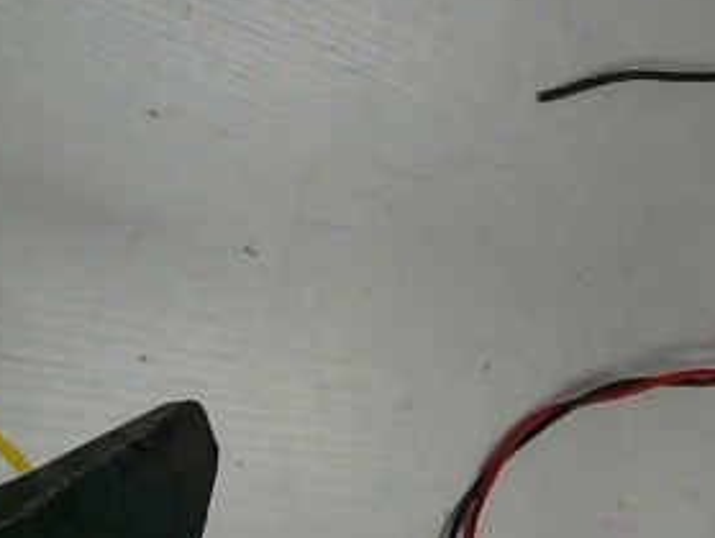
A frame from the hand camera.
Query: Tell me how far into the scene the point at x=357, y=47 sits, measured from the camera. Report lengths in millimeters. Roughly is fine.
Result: Close to 302 millimetres.
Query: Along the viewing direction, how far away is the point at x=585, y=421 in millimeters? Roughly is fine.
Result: Its depth is about 372 millimetres.
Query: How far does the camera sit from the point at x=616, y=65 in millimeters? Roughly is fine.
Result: Estimated at 338 millimetres.
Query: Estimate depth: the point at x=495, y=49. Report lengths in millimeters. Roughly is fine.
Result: Somewhere near 320 millimetres.
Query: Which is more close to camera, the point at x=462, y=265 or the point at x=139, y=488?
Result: Should be the point at x=139, y=488.
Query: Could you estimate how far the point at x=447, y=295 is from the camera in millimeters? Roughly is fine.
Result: Depth: 335 millimetres.
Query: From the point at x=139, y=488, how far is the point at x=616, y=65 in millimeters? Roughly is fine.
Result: That's roughly 256 millimetres.
